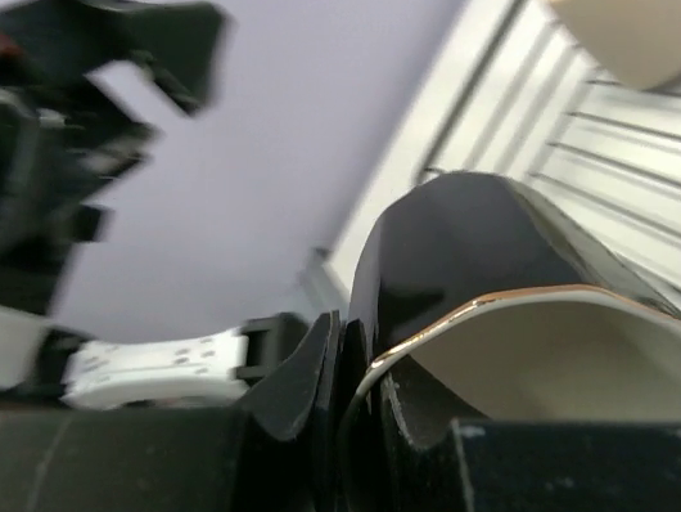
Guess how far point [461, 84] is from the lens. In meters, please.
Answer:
approximately 0.613 meters
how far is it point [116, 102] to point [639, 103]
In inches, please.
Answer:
approximately 14.8 inches
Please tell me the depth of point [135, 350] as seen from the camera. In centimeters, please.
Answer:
approximately 52.7 centimeters
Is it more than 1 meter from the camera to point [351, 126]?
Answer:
no
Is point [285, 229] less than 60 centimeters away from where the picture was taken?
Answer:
no
